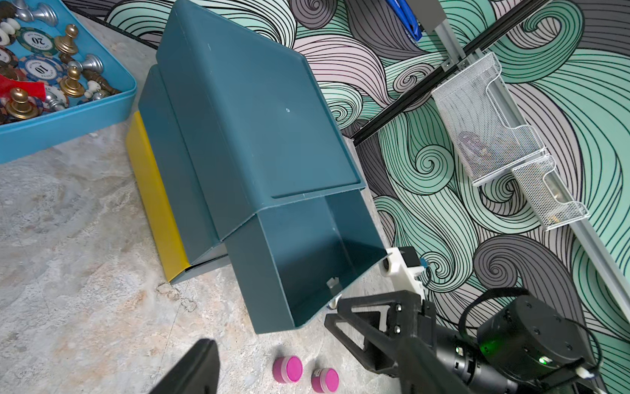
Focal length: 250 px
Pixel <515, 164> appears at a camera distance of 0.564m.
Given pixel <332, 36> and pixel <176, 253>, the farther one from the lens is pixel <332, 36>.
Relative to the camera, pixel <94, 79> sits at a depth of 0.359m.
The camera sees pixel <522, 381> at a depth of 0.237m.
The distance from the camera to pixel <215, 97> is 0.218m.
